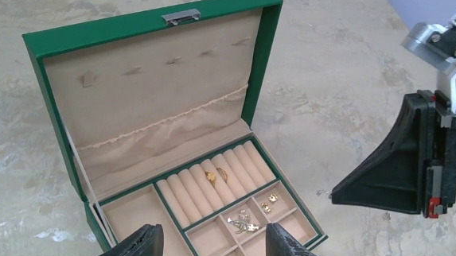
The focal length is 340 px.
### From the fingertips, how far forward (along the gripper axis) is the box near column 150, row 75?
194 millimetres.

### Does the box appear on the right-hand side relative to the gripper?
Nope.

